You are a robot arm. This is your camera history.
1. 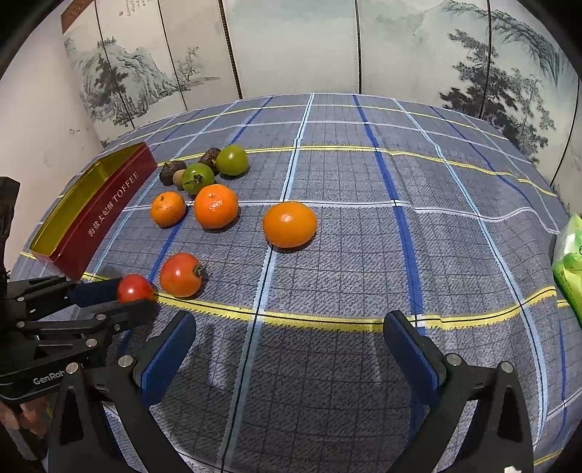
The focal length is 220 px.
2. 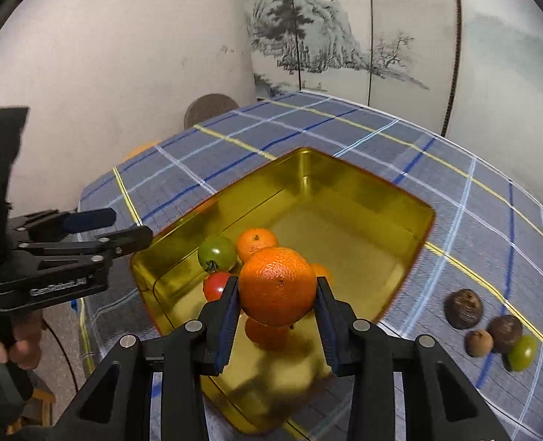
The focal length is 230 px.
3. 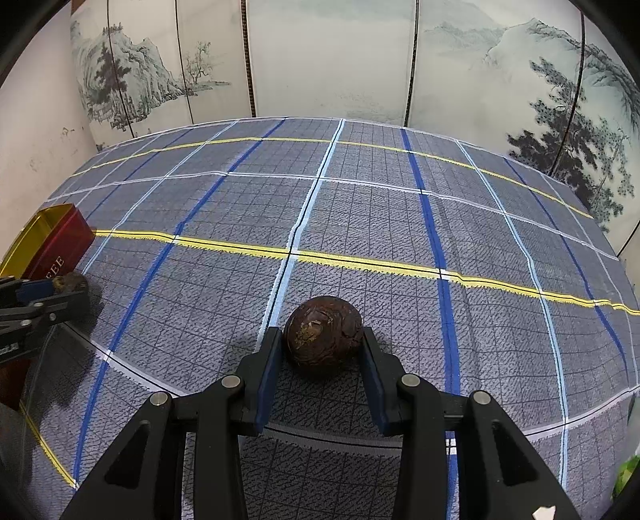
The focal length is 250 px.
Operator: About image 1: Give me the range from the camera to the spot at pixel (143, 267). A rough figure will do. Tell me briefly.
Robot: 18 cm from the camera.
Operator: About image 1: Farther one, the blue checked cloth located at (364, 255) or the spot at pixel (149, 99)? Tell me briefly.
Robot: That would be the spot at pixel (149, 99).
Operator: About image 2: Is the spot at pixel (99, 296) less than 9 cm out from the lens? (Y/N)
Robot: N.
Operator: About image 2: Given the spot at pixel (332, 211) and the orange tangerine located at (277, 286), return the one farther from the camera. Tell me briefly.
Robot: The spot at pixel (332, 211) sits farther back.
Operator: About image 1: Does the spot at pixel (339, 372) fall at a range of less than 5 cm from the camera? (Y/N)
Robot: N.
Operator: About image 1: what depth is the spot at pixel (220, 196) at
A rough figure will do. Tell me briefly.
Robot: Approximately 18 cm.
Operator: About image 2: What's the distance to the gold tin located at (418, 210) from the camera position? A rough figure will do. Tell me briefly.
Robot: Approximately 19 cm.
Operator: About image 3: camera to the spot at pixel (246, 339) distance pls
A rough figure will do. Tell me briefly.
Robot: 13 cm.
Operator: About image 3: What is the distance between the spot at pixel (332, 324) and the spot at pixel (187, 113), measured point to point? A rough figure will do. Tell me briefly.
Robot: Estimated: 126 cm.
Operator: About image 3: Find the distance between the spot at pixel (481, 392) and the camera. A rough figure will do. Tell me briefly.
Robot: The spot at pixel (481, 392) sits about 6 cm away.
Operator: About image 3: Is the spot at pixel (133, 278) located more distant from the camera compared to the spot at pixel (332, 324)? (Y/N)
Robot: Y.
